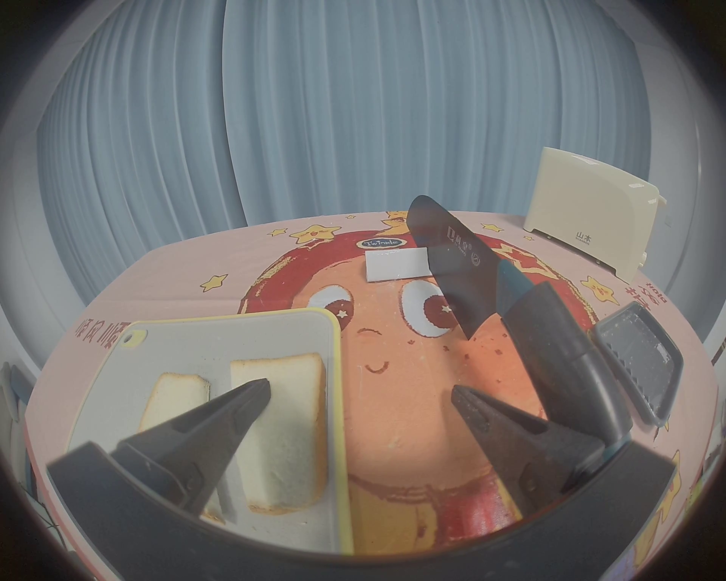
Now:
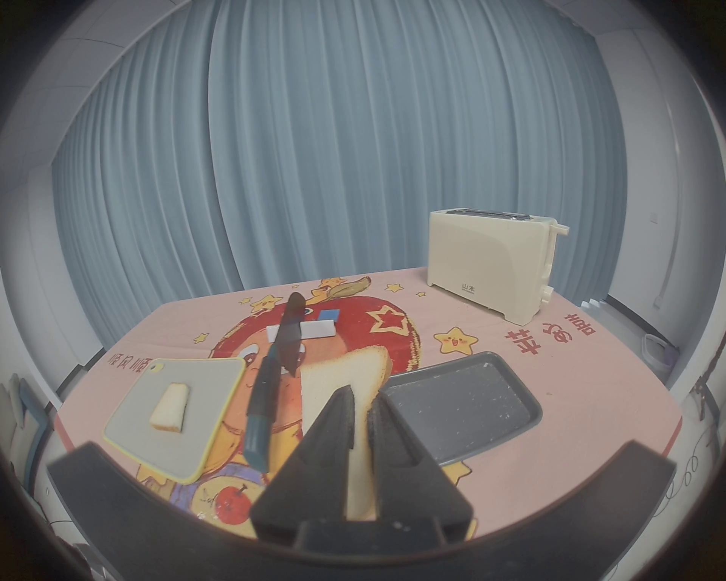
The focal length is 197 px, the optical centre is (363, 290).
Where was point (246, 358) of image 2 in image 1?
[332, 309]
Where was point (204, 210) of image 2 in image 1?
[207, 142]
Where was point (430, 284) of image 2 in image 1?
[530, 229]
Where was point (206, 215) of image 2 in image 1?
[209, 147]
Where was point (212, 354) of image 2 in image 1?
[246, 307]
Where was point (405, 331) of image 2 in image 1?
[552, 274]
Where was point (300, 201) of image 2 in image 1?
[330, 133]
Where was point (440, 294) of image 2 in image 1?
[545, 241]
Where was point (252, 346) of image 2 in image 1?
[332, 289]
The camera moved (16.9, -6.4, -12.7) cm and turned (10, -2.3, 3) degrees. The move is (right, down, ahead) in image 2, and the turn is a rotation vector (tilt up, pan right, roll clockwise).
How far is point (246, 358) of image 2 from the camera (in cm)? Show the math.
In image 1: (332, 309)
Lens distortion: too large to triangulate
Depth ~ 27.6 cm
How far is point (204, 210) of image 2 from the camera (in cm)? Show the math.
In image 1: (207, 142)
Lens distortion: too large to triangulate
Depth ~ 82.5 cm
